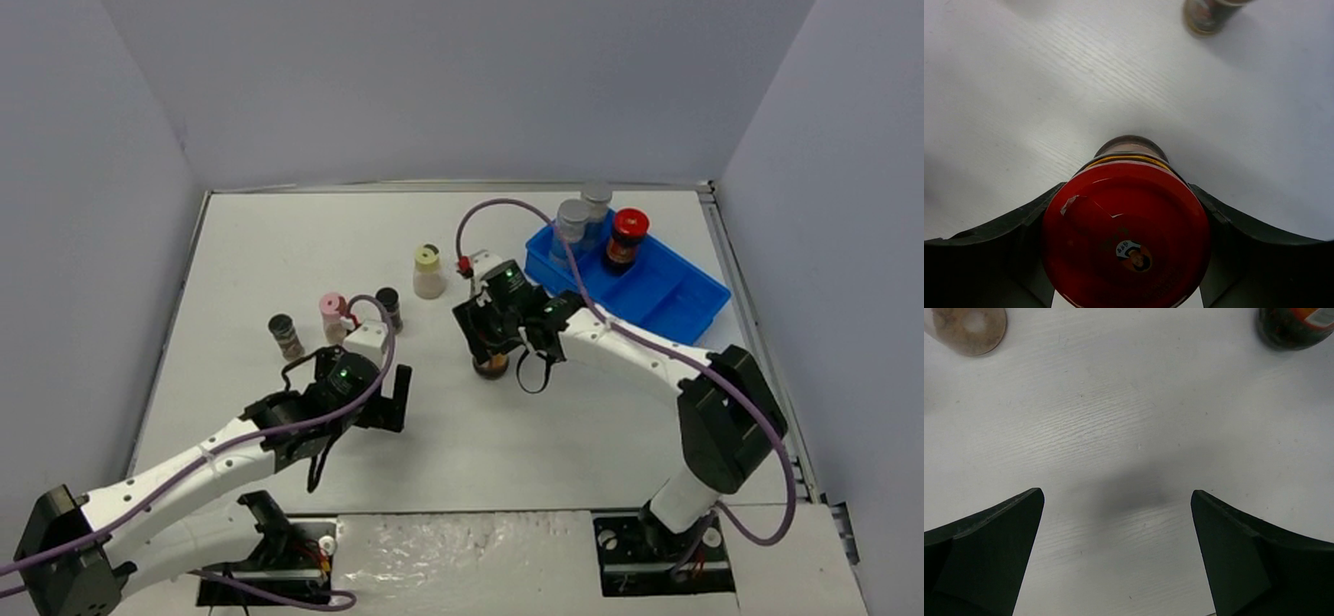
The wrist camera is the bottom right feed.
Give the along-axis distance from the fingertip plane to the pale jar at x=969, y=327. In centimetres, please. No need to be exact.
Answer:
14
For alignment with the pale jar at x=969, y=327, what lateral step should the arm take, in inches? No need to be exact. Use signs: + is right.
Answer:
-5
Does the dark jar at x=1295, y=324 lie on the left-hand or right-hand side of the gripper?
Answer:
right
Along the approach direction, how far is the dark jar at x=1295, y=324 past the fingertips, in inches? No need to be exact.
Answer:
5
